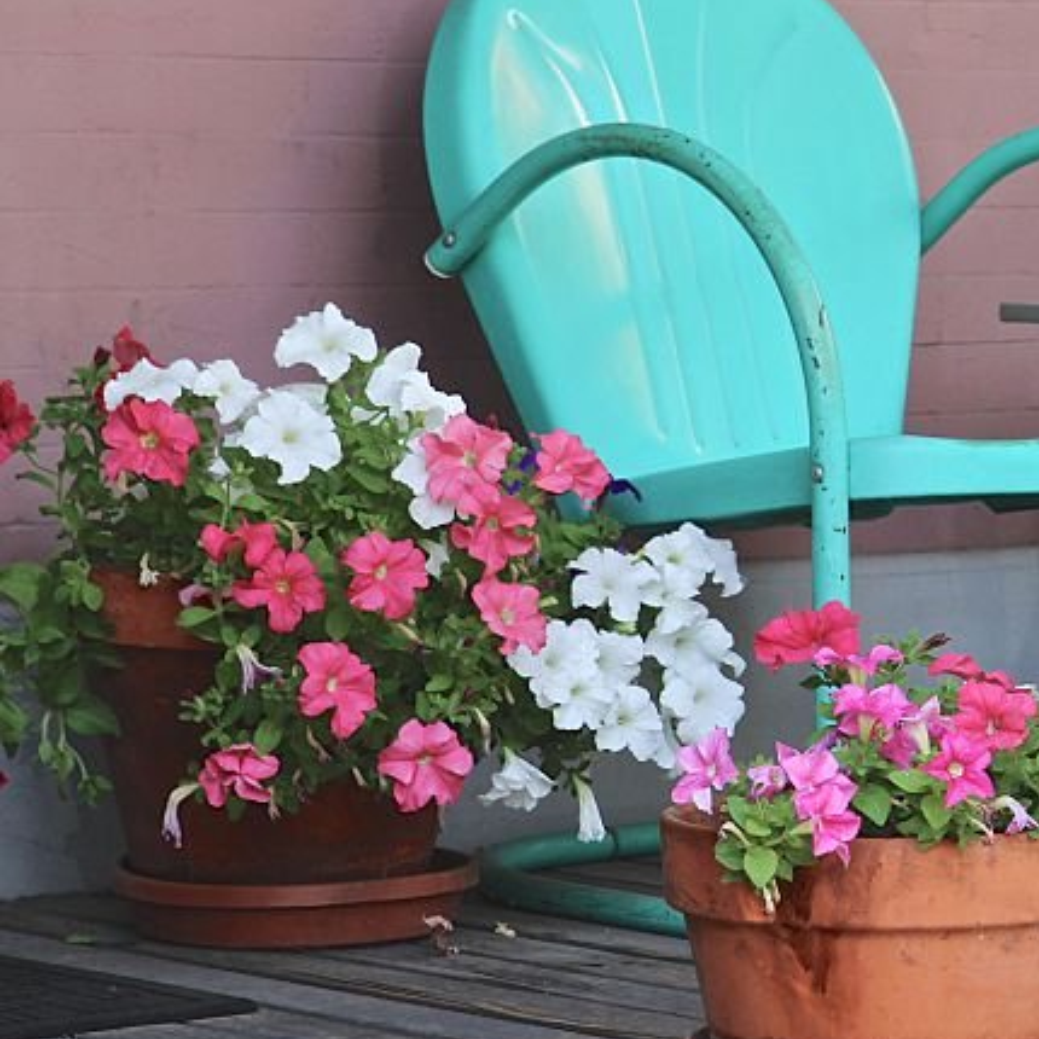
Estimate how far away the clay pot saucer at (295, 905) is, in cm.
668.0
